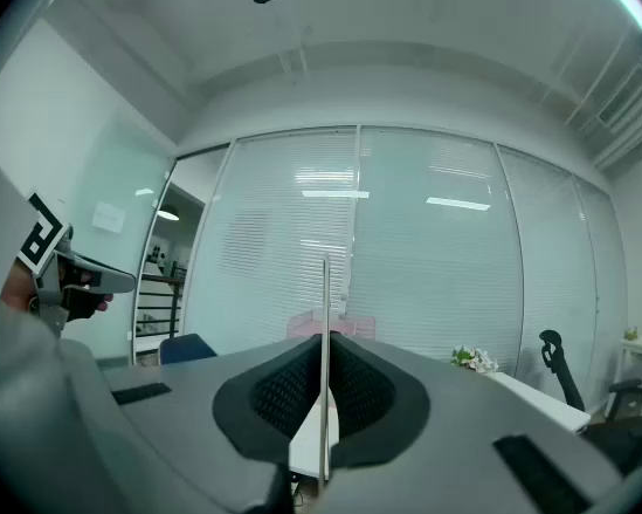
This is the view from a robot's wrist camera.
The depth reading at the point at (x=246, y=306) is 39.9 in.
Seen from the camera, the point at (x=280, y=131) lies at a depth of 51.0 in.
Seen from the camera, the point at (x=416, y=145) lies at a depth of 40.4 in.
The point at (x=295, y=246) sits 40.9 in from the camera.
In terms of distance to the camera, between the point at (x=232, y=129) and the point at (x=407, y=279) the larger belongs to the point at (x=232, y=129).
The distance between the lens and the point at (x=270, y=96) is 59.5 in.
